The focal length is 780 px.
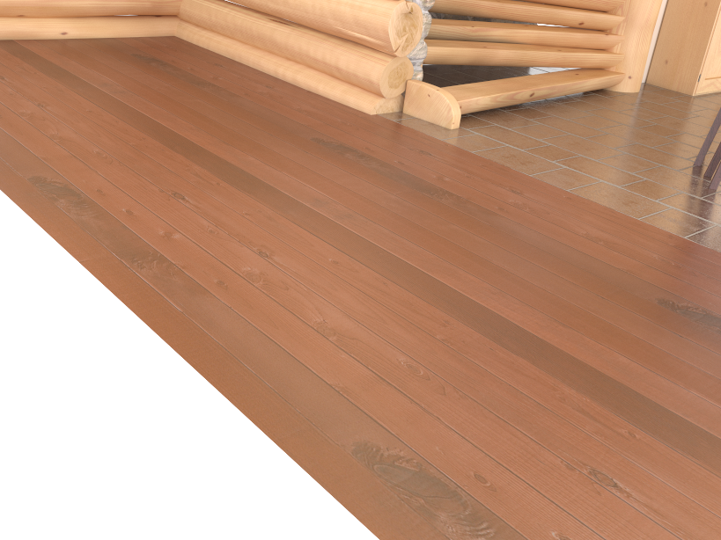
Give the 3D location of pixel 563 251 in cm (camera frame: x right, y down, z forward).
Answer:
(108, -10, 414)

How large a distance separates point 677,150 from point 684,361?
3.53m

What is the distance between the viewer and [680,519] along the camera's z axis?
2.38 metres

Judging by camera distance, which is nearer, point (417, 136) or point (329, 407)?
point (329, 407)

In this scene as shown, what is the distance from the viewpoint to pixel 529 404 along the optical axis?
2.83 m

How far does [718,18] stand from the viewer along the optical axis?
26.5ft

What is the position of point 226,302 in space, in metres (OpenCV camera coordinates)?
(-0.55, 0.13, 3.23)

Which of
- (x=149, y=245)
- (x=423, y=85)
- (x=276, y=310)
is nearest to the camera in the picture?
(x=276, y=310)

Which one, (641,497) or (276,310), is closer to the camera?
(641,497)

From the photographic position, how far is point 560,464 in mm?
2544

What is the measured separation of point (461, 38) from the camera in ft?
24.0

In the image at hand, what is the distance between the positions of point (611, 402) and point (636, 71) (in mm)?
6136

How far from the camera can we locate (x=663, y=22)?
8503 mm

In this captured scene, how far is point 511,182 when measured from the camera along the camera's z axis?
5.07 m

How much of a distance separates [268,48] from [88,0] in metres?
1.83

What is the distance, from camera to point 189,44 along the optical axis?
7785 millimetres

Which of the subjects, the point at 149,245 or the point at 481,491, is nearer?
the point at 481,491

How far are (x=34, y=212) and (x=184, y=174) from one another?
944mm

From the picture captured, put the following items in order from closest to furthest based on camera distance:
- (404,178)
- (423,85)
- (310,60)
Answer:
(404,178)
(423,85)
(310,60)

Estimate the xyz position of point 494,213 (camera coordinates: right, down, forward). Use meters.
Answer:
(0.78, -0.33, 4.52)

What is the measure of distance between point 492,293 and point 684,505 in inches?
53.9

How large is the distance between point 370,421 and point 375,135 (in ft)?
11.1

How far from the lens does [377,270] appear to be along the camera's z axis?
3665 mm
